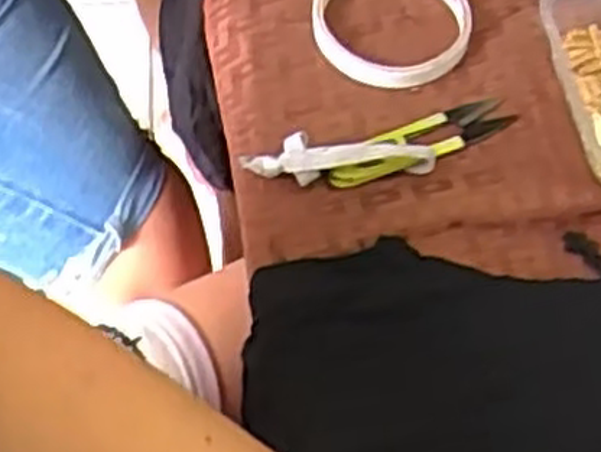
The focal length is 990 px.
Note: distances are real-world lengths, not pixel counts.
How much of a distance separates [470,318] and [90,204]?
343mm

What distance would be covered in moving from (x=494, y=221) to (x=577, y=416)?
0.322 ft

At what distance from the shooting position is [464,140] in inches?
19.41

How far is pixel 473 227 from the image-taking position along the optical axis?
471mm

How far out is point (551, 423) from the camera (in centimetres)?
42.4

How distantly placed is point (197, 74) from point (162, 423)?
0.29 meters

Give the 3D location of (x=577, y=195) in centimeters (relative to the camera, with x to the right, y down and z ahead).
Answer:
(13.4, -1.5, 47.4)

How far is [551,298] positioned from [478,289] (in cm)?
3.6

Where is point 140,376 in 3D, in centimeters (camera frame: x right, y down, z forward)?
(-5.6, 5.3, 36.2)

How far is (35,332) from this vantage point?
34.9cm

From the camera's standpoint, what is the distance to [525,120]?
19.65 inches

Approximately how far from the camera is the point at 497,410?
42.2cm

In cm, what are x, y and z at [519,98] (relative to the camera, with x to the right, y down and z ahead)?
(11.3, -6.6, 50.5)

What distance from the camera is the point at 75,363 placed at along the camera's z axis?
1.147 feet

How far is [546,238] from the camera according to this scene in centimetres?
47.5

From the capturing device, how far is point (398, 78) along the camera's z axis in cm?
50.7
